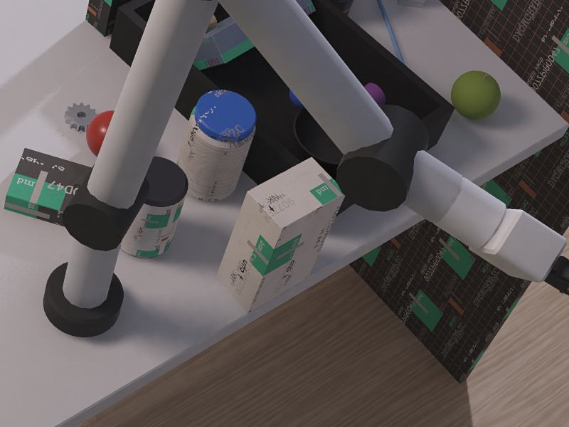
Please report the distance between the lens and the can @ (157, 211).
approximately 1.61 m

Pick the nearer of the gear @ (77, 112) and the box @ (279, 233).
the box

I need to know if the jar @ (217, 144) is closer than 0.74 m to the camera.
no

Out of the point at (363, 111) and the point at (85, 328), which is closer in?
the point at (363, 111)

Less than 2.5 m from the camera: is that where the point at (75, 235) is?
yes

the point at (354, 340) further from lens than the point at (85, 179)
yes

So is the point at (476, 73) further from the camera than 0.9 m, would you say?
yes

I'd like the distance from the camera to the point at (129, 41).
approximately 1.84 m

